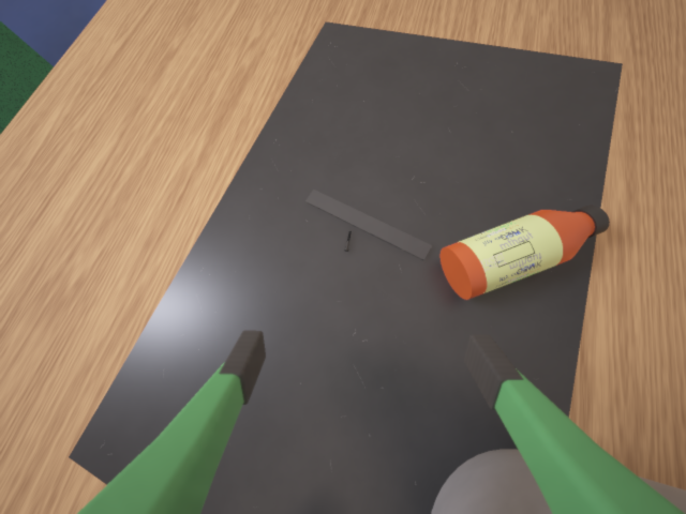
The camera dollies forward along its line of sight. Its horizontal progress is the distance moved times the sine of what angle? approx. 20°
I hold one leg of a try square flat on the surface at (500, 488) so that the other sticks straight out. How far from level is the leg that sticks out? approx. 10°
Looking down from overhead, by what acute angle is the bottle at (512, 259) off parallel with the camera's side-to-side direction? approx. 20°
